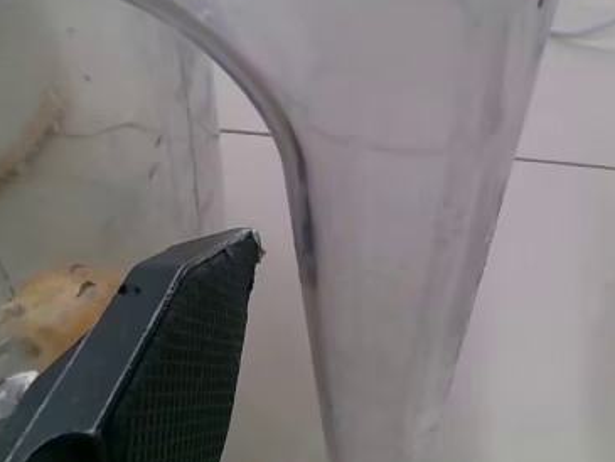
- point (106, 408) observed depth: 0.060 m
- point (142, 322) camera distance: 0.069 m
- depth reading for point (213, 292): 0.083 m
